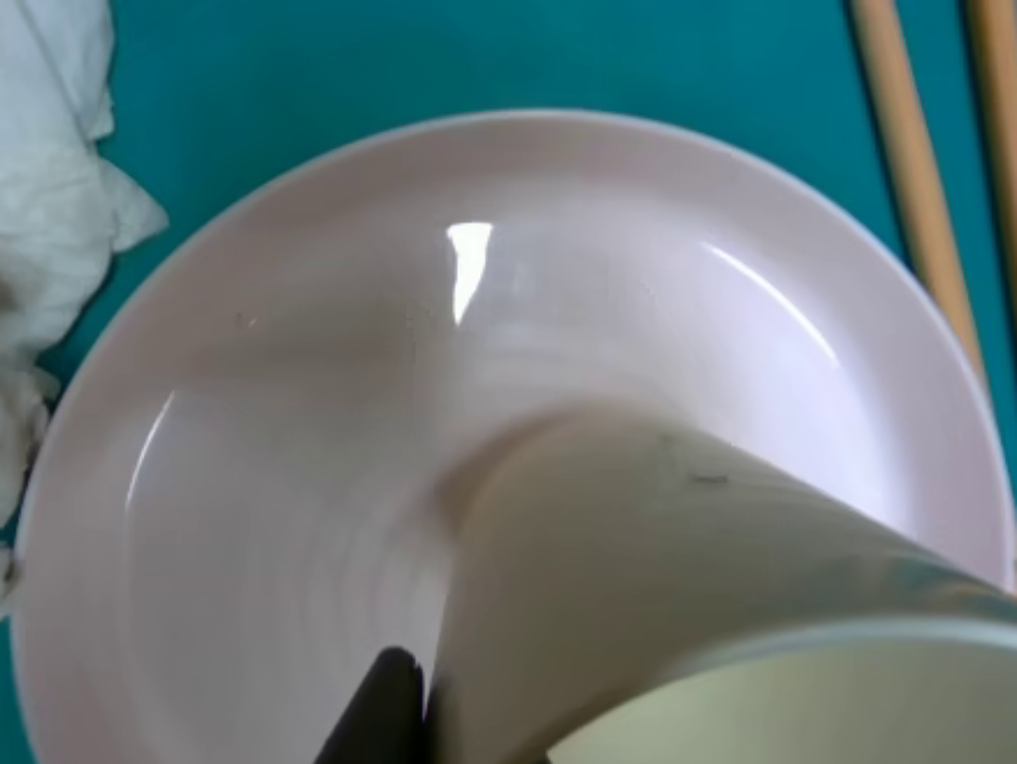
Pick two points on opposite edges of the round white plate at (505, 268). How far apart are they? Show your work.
Actual size ≈ 16.7 cm
Opposite edges: (27, 576), (918, 290)
Size in pixels = √((918 - 27)² + (576 - 290)²) = 936 px
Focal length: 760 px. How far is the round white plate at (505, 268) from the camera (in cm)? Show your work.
Depth = focal length · actual size / size in pixels = 760 · 16.7 / 936 = 13.6 cm
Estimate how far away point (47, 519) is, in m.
0.131
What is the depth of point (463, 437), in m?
0.151
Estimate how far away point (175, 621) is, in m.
0.150
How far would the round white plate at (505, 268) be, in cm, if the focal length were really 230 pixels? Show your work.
Depth = focal length · actual size / size in pixels = 230 · 16.7 / 936 = 4.1 cm
